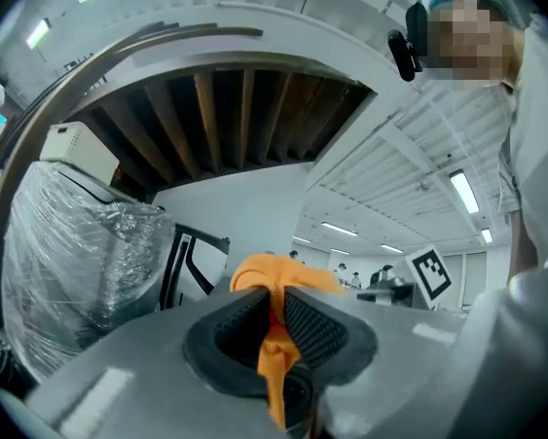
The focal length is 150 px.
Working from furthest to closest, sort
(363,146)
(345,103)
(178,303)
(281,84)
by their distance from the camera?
1. (363,146)
2. (345,103)
3. (178,303)
4. (281,84)

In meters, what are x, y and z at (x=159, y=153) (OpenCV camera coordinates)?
(-1.017, -0.578, 1.034)

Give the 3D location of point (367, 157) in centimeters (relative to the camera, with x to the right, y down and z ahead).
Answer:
(123.7, -82.0, 165.0)

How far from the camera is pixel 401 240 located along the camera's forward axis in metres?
3.68

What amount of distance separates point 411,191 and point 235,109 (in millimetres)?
2751

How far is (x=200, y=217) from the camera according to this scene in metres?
1.48

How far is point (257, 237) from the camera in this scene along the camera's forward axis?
1622 mm

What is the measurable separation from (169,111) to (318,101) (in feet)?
3.81

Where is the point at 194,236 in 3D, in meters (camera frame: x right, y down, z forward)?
(-0.598, 0.127, 1.022)

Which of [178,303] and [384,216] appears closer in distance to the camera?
[178,303]

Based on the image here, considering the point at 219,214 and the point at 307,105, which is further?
the point at 219,214

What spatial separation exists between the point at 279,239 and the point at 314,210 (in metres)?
2.08

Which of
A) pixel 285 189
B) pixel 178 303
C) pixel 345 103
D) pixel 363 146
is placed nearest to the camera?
pixel 178 303

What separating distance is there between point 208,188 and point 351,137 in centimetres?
161.8

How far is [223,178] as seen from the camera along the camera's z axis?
5.294 ft

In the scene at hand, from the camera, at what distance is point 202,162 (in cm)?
138.4

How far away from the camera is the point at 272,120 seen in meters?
1.05

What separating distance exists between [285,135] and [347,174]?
1.29 m

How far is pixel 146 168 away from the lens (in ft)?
3.74

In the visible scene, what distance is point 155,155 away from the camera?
1000 mm

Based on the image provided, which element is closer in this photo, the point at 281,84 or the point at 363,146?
the point at 281,84

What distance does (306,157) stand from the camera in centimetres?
187.5

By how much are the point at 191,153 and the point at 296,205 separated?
4.312 feet
